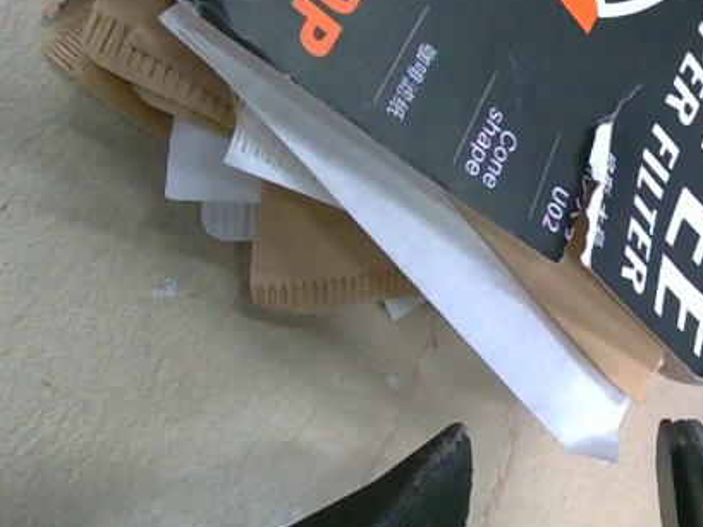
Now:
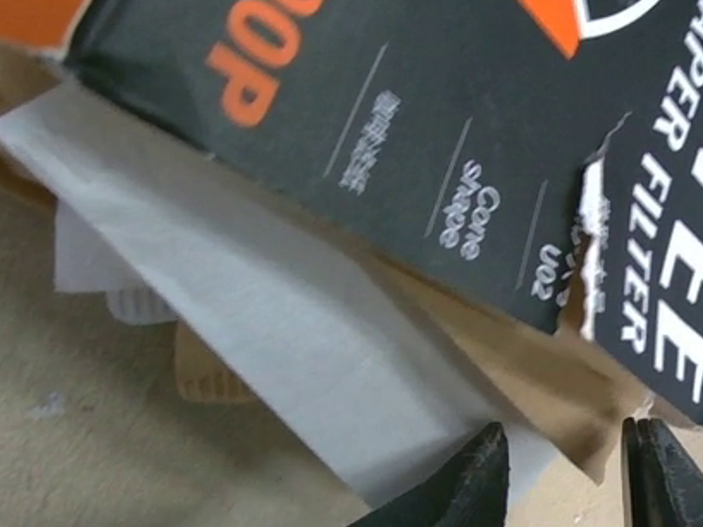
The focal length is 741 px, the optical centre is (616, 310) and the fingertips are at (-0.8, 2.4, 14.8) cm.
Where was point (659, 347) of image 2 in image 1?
[659, 294]
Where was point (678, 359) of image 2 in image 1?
[679, 311]
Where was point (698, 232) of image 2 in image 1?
out of view
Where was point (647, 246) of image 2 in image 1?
[653, 204]
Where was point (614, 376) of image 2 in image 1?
[620, 307]
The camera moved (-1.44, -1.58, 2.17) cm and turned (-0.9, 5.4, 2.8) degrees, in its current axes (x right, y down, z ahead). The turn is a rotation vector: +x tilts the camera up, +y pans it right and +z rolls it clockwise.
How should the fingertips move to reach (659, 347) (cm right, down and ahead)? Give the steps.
Same point in image 1: (659, 294)
Lens distortion: small
Without the rotation = (659, 294) rotated by (0.9, -5.4, -2.8) degrees = (588, 282)
Parallax in x = 588 - 659 = -71 px
Pixels from centre = 588 - 616 = -28 px
Depth = (focal length * move right - pixels from centre * move ahead) / parallax = (741 * (-1.44) - (-28) * 2.17) / (-71) = (-1067.04 - (-60.76)) / (-71) = -1006.28 / (-71) = 14.2 cm
Right of the camera = (x - centre x) * depth / focal length = (659 - 616) * 14.2 / 741 = 0.8 cm
Down from the camera = (y - centre y) * depth / focal length = (347 - 310) * 14.2 / 741 = 0.7 cm
Offset = (right, down, depth) - fingertips = (0.8, 0.7, 14.2) - (-0.8, 2.4, 14.8) = (1.6, -1.7, -0.6) cm
Would the fingertips close on that exact spot? maybe
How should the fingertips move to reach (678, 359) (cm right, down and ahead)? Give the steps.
Same point in image 1: (679, 311)
Lens distortion: small
Without the rotation = (679, 311) rotated by (0.9, -5.4, -2.8) degrees = (609, 298)
Parallax in x = 609 - 678 = -69 px
Pixels from centre = 609 - 616 = -7 px
Depth = (focal length * move right - pixels from centre * move ahead) / parallax = (741 * (-1.44) - (-7) * 2.17) / (-69) = (-1067.04 - (-15.19)) / (-69) = -1051.85 / (-69) = 15.2 cm
Right of the camera = (x - centre x) * depth / focal length = (678 - 616) * 15.2 / 741 = 1.3 cm
Down from the camera = (y - centre y) * depth / focal length = (359 - 310) * 15.2 / 741 = 1.0 cm
Offset = (right, down, depth) - fingertips = (1.3, 1.0, 15.2) - (-0.8, 2.4, 14.8) = (2.1, -1.4, 0.4) cm
Would the fingertips close on that exact spot? maybe
